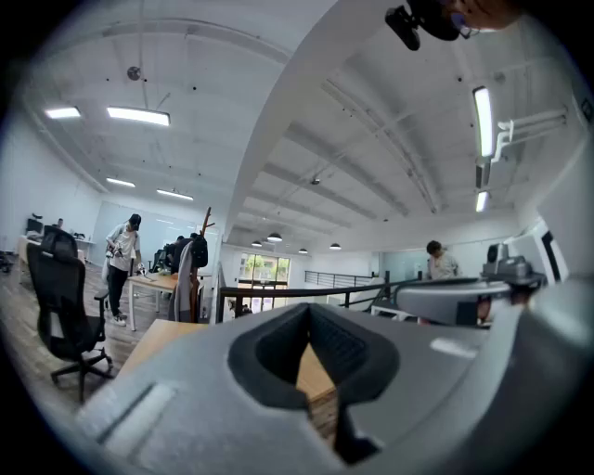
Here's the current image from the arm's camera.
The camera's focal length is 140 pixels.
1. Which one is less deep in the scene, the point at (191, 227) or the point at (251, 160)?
point at (251, 160)
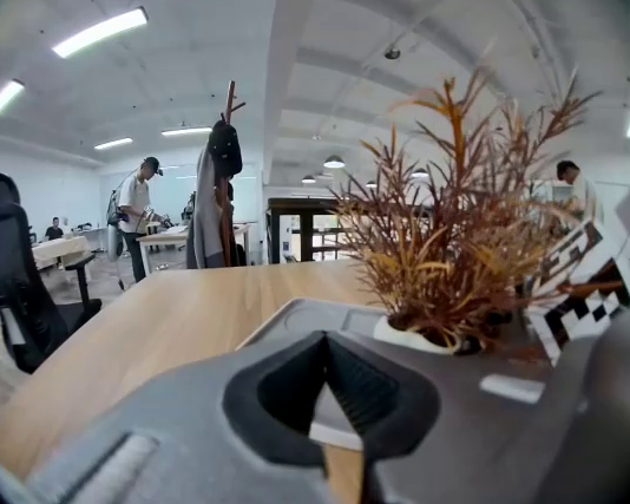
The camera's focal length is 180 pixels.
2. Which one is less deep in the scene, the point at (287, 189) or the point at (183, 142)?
point at (183, 142)
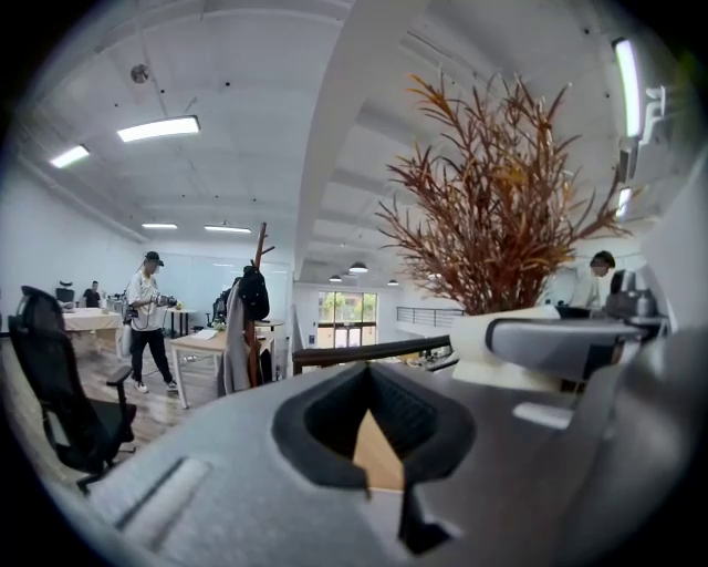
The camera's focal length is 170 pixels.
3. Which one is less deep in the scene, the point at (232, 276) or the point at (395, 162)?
point at (395, 162)
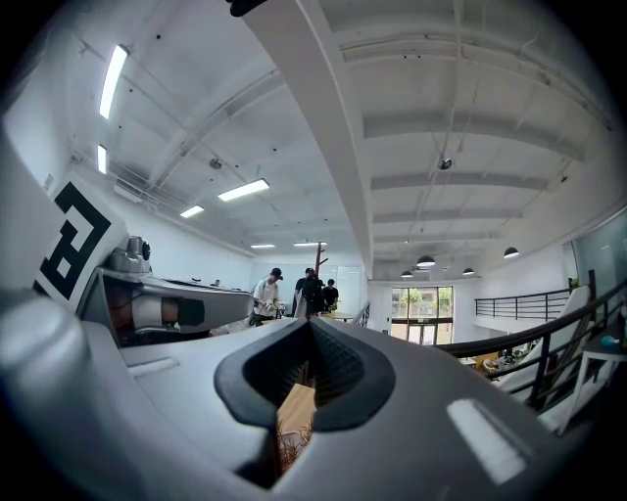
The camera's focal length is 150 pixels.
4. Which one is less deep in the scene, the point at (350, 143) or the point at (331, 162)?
point at (350, 143)
